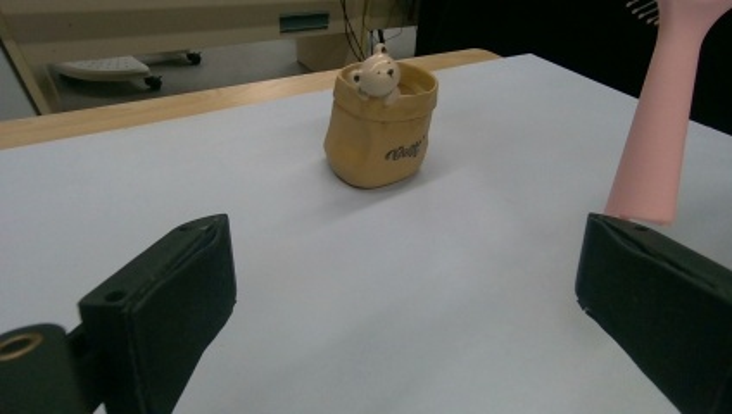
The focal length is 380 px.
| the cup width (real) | 3 inches. |
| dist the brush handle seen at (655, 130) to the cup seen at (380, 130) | 6 inches. |
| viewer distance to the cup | 10 inches. |
